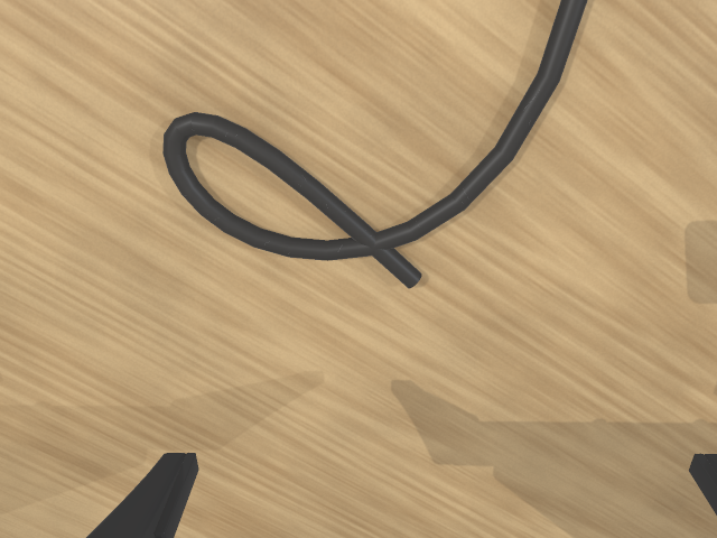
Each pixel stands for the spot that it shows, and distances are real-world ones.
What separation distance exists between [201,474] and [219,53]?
0.553 ft

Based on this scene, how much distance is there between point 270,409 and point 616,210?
0.146m

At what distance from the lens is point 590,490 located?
234 mm

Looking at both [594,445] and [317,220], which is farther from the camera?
[594,445]

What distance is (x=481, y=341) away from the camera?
0.205m

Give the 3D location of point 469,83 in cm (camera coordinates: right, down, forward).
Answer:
(3.3, -5.5, 16.6)

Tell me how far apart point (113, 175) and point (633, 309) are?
0.181 meters

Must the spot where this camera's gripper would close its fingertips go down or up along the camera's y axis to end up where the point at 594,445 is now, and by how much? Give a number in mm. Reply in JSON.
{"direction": "down", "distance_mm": 29}

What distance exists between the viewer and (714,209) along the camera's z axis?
0.586 feet

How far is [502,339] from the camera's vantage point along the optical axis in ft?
0.669

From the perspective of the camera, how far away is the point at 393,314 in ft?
0.662

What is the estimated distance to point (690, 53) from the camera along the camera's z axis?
0.159m

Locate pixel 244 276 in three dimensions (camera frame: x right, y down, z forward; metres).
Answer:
(-0.039, 0.003, 0.198)

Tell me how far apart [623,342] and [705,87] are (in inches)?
3.49

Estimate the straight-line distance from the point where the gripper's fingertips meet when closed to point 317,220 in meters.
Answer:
0.093

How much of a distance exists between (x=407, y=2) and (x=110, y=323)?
0.491 ft

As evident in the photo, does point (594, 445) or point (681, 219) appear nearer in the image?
point (681, 219)

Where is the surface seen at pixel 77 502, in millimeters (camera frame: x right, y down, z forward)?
(-122, 102, 252)

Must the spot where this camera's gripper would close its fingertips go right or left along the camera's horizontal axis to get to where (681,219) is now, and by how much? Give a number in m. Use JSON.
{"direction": "right", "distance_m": 0.086}

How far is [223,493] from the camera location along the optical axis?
0.245m

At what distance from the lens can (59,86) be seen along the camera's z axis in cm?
17.4

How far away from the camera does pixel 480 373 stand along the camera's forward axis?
0.211 m

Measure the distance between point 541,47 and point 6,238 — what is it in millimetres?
184
